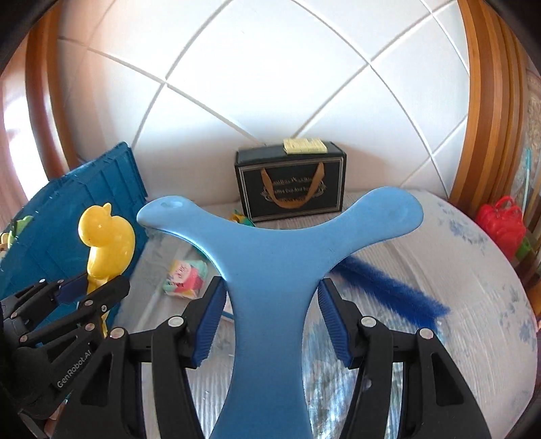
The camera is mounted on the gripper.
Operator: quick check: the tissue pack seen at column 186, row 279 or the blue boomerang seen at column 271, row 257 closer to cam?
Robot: The blue boomerang
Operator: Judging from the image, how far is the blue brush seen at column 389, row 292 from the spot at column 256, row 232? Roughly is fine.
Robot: 35 centimetres
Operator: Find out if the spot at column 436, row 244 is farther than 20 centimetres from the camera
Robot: Yes
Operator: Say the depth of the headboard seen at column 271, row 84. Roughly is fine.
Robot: 48 centimetres
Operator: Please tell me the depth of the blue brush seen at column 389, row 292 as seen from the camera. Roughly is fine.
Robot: 35 centimetres
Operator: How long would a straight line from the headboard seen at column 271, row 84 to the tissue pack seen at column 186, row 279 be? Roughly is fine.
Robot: 54 centimetres
